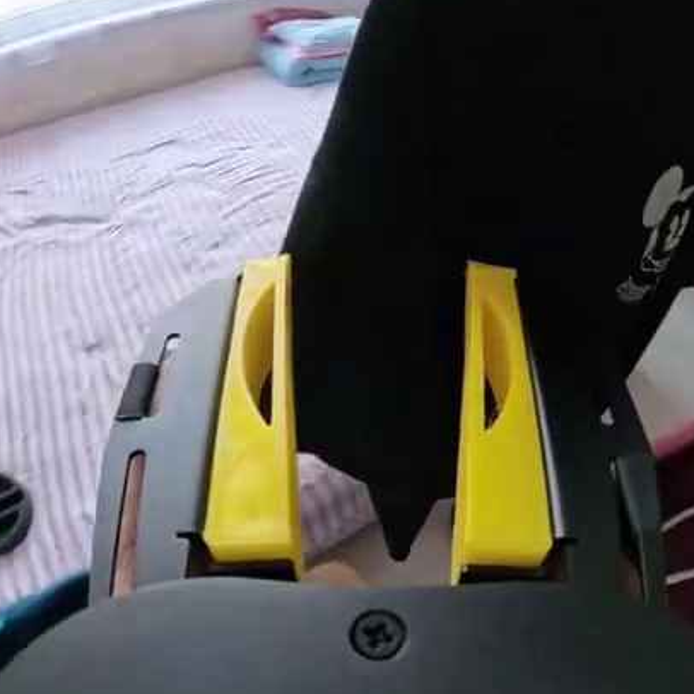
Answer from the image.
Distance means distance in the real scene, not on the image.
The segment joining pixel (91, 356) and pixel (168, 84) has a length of 1.86 meters.
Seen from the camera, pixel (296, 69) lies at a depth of 2.13 meters.
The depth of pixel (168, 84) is 2.29 meters.
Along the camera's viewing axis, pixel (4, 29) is 1.76 meters out.
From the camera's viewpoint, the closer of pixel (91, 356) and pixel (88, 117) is pixel (91, 356).
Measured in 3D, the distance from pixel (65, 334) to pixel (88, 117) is 1.52 meters.
